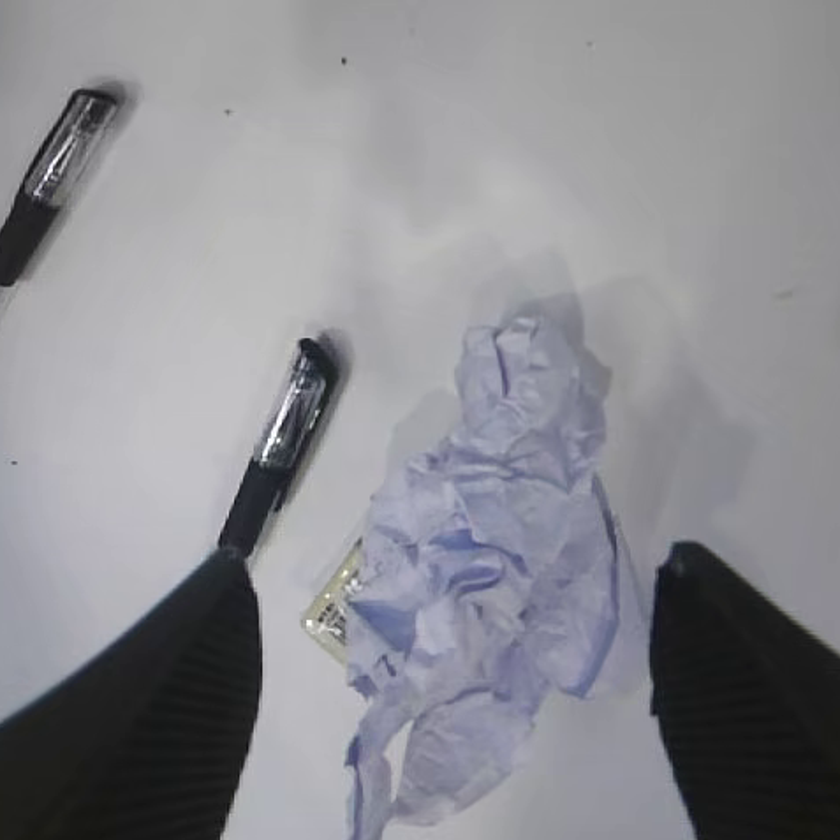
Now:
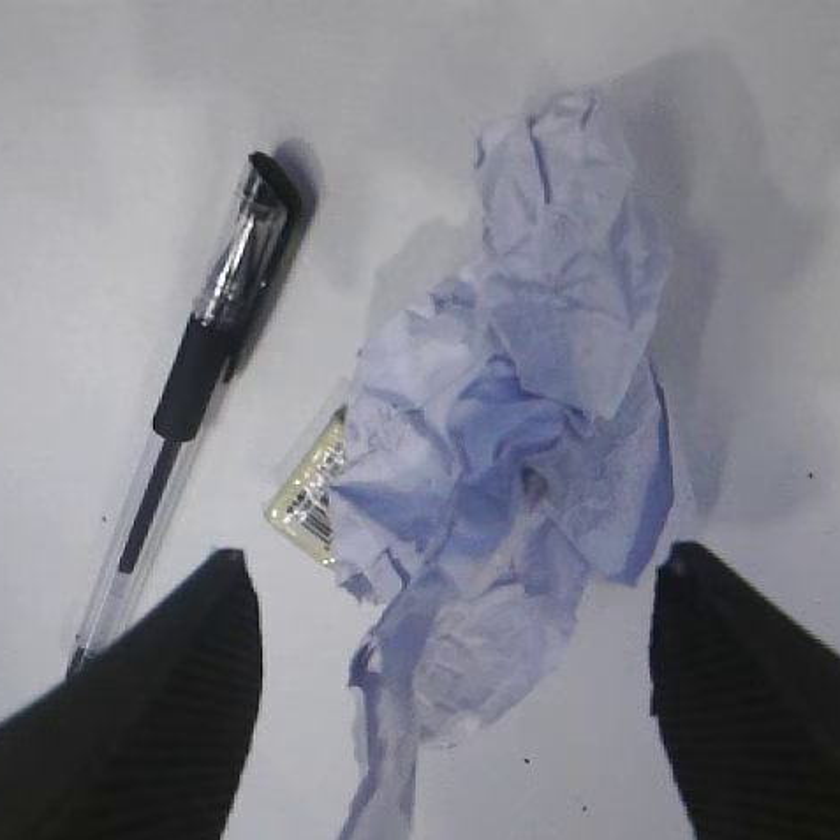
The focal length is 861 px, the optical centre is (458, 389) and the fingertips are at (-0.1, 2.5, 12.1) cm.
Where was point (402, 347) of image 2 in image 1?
[403, 494]
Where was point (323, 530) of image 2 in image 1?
[343, 637]
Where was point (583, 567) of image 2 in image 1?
[542, 681]
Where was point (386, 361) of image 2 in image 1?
[392, 505]
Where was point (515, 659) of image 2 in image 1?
[486, 755]
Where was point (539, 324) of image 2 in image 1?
[488, 490]
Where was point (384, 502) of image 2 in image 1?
[386, 617]
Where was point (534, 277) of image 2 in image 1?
[488, 453]
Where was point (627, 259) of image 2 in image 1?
[569, 438]
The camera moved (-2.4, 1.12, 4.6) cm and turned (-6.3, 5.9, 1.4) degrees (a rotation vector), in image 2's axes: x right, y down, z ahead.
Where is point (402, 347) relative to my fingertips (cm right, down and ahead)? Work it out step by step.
Match in image 1: (403, 494)
Lens distortion: small
Without the rotation = (403, 494) rotated by (6.3, -5.9, -1.4) degrees = (315, 402)
Disparity in x = 315 - 402 = -87 px
Pixels from centre = 315 - 458 = -143 px
Depth = (focal length * move right - pixels from centre * move ahead) / disparity = (861 * (-2.4) - (-143) * 4.6) / (-87) = (-2066.4 - (-657.8)) / (-87) = -1408.6 / (-87) = 16.2 cm
Right of the camera = (x - centre x) * depth / focal length = (402 - 458) * 16.2 / 861 = -1.1 cm
Down from the camera = (y - centre y) * depth / focal length = (347 - 389) * 16.2 / 861 = -0.8 cm
From the fingertips = (right, down, depth) - fingertips = (-1.1, -0.8, 16.2) - (-0.1, 2.5, 12.1) = (-1.0, -3.3, 4.1) cm
Between the fingers? no
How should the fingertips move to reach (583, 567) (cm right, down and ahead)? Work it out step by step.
Match in image 1: (542, 681)
Lens distortion: small
Without the rotation = (542, 681) rotated by (6.3, -5.9, -1.4) degrees = (458, 577)
Disparity in x = 458 - 583 = -125 px
Pixels from centre = 458 - 458 = 0 px
Depth = (focal length * move right - pixels from centre * move ahead) / disparity = (861 * (-2.4) - 0 * 4.6) / (-125) = (-2066.4 - 0) / (-125) = -2066.4 / (-125) = 16.5 cm
Right of the camera = (x - centre x) * depth / focal length = (583 - 458) * 16.5 / 861 = 2.4 cm
Down from the camera = (y - centre y) * depth / focal length = (567 - 389) * 16.5 / 861 = 3.4 cm
From the fingertips = (right, down, depth) - fingertips = (2.4, 3.4, 16.5) - (-0.1, 2.5, 12.1) = (2.5, 0.9, 4.4) cm
Between the fingers? no
